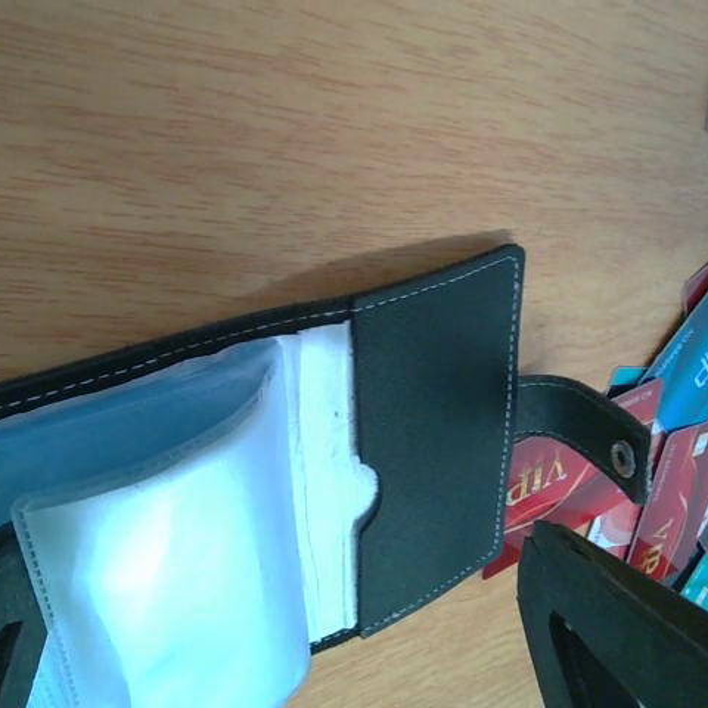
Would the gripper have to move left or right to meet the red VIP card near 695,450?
right
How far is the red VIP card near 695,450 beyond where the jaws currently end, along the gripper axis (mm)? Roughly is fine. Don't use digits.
one hundred twenty-eight millimetres
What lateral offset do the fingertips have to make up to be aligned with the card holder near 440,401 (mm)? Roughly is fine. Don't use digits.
right thirty-eight millimetres
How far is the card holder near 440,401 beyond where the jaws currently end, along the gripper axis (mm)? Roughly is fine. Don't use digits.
fifty-six millimetres
